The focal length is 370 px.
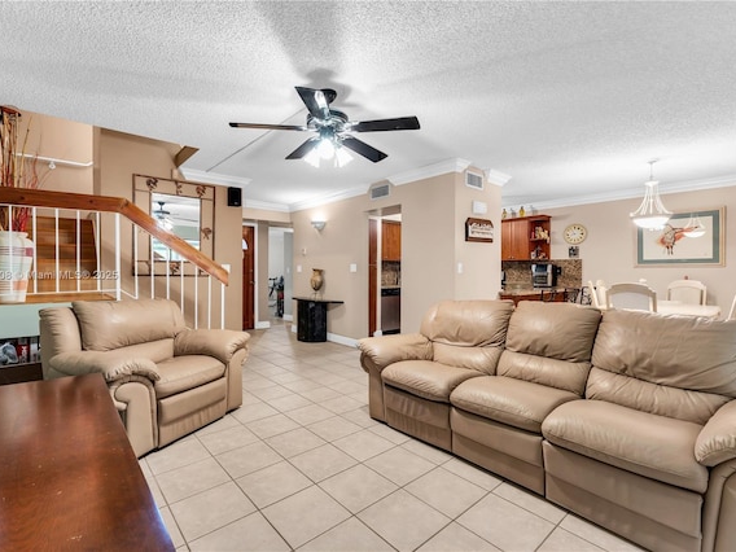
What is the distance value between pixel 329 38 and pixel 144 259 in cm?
362

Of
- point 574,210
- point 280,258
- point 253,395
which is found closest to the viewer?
point 253,395

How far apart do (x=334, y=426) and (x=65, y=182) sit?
210 inches

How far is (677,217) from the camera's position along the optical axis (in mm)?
5373

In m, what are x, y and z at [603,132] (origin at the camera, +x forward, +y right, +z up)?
(3.41, 2.16, 1.32)

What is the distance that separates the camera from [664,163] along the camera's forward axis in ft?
14.2

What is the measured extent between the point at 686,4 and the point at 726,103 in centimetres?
155

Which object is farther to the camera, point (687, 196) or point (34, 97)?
point (687, 196)

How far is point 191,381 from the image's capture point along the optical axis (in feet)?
8.73

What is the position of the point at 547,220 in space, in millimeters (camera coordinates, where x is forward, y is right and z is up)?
(6701, 3239, 995)

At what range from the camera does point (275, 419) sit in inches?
119

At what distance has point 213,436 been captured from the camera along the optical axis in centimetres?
272

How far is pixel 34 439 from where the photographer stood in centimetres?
103

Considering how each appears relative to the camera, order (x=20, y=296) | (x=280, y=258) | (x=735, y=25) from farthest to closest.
(x=280, y=258), (x=20, y=296), (x=735, y=25)

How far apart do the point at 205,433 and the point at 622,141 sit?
456 cm

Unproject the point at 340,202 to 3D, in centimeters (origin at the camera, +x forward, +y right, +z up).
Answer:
(602, -46, 119)

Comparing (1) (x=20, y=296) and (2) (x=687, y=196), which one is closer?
(1) (x=20, y=296)

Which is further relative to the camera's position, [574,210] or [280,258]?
[280,258]

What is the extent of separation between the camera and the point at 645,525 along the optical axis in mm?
1642

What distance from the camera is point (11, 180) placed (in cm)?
320

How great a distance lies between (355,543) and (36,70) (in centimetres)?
334

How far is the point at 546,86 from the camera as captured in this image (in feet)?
8.31

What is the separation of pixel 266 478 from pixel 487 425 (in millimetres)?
1348
